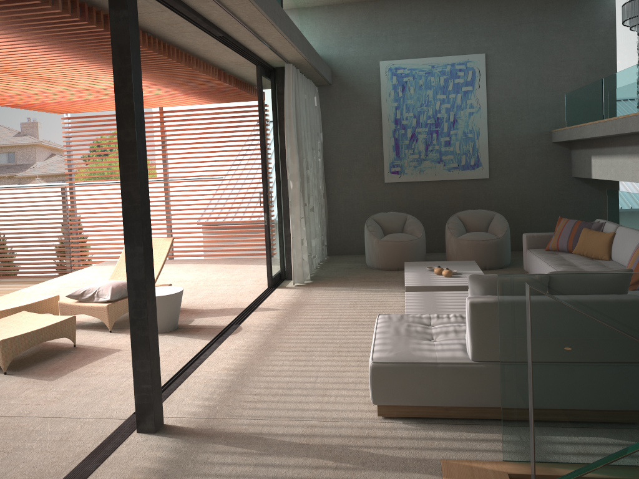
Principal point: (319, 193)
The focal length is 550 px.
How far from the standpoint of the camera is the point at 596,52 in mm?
8803

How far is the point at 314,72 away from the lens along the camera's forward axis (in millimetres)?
8087

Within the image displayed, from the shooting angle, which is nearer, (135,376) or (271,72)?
(135,376)

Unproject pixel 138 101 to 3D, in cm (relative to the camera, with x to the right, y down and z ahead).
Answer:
(-109, -55, 331)

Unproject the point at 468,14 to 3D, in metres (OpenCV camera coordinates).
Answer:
(2.45, -2.95, 9.07)

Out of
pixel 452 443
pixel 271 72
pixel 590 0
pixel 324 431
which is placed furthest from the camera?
pixel 590 0

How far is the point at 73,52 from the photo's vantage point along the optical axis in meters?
5.20

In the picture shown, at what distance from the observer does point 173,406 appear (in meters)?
3.73

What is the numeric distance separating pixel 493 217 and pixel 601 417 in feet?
18.7

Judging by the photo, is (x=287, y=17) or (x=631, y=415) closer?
(x=631, y=415)

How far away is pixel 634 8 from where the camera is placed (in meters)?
8.16

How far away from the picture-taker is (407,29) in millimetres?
9233

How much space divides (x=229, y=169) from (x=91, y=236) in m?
2.98

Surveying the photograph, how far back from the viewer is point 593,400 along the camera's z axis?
9.12 feet

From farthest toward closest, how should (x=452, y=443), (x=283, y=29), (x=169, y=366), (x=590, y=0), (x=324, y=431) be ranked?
(x=590, y=0), (x=283, y=29), (x=169, y=366), (x=324, y=431), (x=452, y=443)

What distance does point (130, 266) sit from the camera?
332cm

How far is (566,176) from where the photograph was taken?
8.99 meters

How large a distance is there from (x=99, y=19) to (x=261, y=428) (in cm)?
333

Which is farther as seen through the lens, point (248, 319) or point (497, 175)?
point (497, 175)

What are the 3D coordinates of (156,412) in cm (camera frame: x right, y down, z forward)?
(-100, 134, 338)

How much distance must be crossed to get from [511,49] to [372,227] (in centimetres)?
374

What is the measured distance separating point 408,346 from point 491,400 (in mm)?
579

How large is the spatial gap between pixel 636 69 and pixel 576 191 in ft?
10.4
